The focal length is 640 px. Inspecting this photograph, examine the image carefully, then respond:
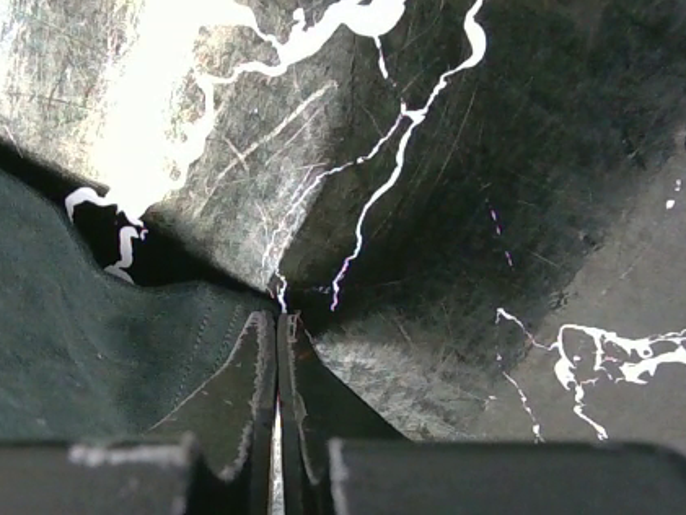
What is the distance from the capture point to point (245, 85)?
12.6cm

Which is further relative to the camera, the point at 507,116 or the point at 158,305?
the point at 158,305

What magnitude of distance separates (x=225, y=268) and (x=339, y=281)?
2.7 cm

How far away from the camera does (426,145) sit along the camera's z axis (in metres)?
0.124

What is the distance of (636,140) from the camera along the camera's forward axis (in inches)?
4.57

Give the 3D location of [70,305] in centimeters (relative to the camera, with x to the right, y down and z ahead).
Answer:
(-6.9, 1.2, 15.7)

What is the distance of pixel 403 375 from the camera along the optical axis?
0.151m

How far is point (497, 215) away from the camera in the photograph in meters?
0.128

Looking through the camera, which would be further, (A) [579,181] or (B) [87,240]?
(B) [87,240]

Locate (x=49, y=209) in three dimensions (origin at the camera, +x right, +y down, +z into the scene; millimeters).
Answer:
(-71, -12, 149)

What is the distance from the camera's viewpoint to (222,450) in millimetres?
72

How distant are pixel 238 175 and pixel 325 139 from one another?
21mm

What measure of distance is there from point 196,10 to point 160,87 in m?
0.018

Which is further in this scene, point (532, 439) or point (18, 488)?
point (532, 439)

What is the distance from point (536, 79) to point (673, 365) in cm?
6.6

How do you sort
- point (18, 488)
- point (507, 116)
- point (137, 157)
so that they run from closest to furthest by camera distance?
point (18, 488) < point (507, 116) < point (137, 157)

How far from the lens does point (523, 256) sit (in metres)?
0.131

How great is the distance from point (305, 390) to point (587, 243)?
65 millimetres

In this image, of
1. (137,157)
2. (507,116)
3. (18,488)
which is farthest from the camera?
(137,157)

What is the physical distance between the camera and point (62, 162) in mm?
144

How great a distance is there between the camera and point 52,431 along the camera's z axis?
18.0 centimetres

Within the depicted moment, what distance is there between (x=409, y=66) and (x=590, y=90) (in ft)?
0.103

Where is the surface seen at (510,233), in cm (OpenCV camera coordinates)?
(3.3, -0.5, 12.9)
